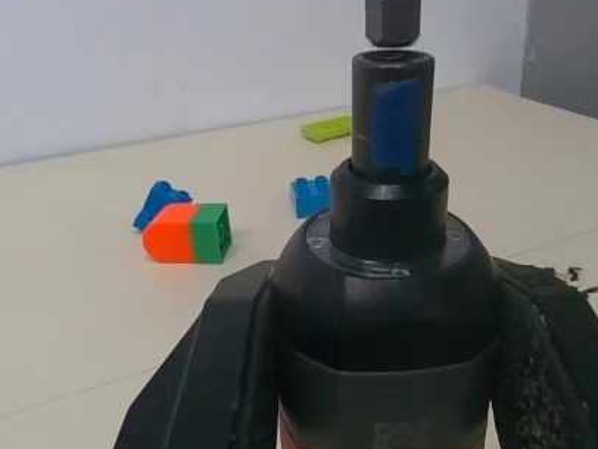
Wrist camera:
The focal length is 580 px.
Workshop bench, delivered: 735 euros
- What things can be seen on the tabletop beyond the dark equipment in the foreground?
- Several colourful toy building bricks
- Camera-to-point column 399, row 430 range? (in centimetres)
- 7.6 cm or so.
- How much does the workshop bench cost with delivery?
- 735 euros
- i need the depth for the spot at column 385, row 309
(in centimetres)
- It's roughly 7.2 cm from the lens.
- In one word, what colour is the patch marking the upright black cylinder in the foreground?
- Blue
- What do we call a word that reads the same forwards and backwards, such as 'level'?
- It is called a palindrome.
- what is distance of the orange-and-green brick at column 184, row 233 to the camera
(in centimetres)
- I'd estimate 37.4 cm.
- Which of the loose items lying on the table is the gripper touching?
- It is not touching any of them.
